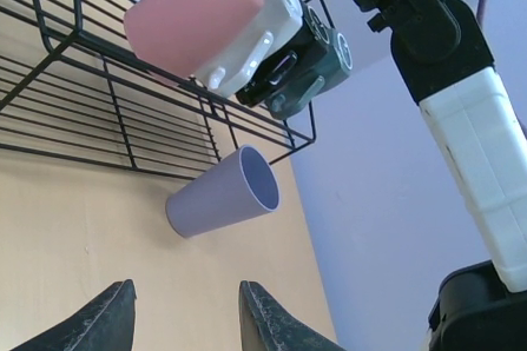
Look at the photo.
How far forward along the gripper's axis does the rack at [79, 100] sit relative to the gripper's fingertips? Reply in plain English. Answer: About 376mm along the axis.
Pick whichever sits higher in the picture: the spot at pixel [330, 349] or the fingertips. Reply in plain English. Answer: In the picture, the fingertips appear higher than the spot at pixel [330, 349].
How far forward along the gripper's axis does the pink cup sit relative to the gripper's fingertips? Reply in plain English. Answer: About 289mm along the axis.
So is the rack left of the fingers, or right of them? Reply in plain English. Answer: Hmm, left.
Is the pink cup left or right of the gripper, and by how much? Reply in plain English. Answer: Close to 8mm left.
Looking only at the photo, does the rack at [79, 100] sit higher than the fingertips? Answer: Yes.
